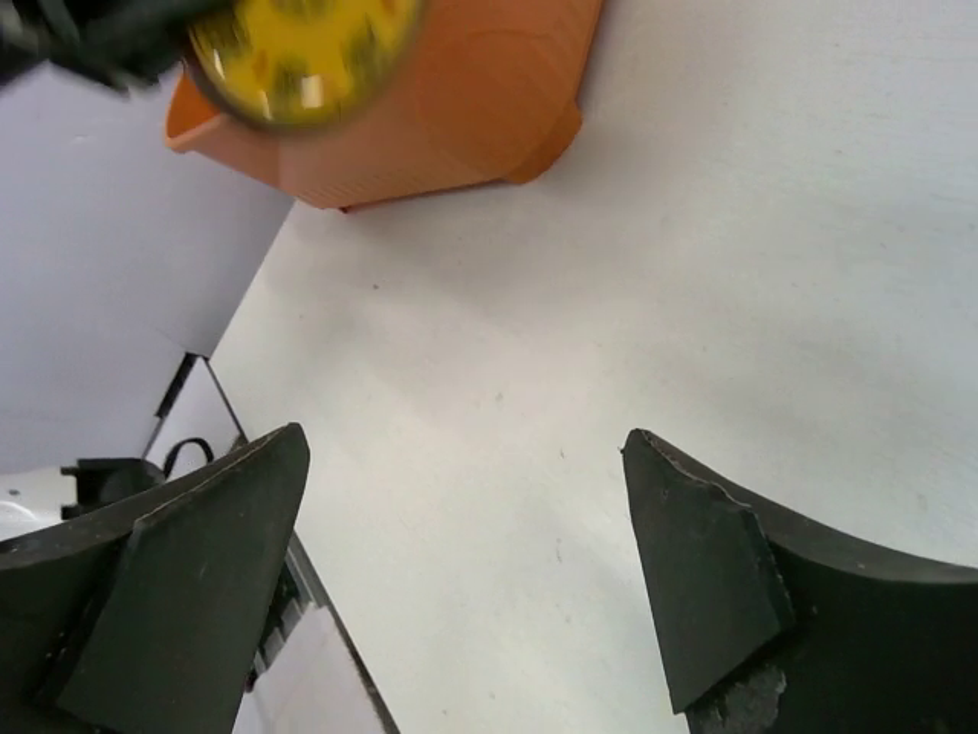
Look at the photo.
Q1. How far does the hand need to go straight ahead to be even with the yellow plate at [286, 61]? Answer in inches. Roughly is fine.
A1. 7

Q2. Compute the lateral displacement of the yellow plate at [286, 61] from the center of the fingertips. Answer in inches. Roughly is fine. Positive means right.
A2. -3

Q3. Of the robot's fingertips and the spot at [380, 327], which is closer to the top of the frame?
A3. the spot at [380, 327]

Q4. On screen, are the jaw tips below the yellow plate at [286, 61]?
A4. yes

